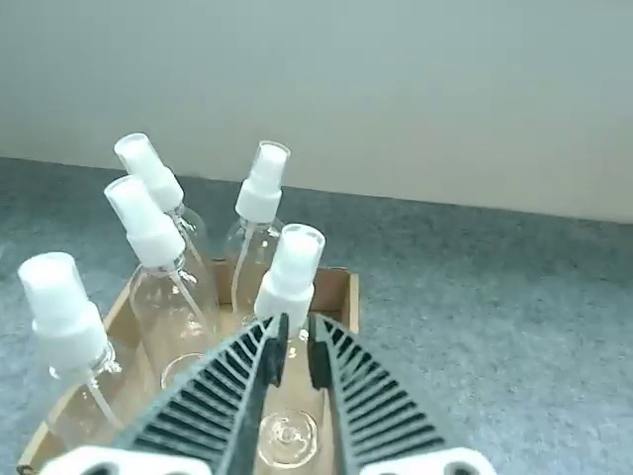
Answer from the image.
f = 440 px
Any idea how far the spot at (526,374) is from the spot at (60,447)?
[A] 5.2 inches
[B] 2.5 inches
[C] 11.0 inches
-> [C] 11.0 inches
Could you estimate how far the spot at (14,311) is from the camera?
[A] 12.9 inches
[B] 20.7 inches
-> [A] 12.9 inches
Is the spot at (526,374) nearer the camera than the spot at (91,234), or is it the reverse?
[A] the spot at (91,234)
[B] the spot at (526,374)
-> [B] the spot at (526,374)
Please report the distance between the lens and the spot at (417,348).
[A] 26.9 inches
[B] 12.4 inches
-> [B] 12.4 inches
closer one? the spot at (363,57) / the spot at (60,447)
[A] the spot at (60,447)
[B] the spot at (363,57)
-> [A] the spot at (60,447)
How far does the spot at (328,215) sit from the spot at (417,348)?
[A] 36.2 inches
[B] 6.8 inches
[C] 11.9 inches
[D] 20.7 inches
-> [B] 6.8 inches
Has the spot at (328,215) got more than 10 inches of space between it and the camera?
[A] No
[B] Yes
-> [B] Yes
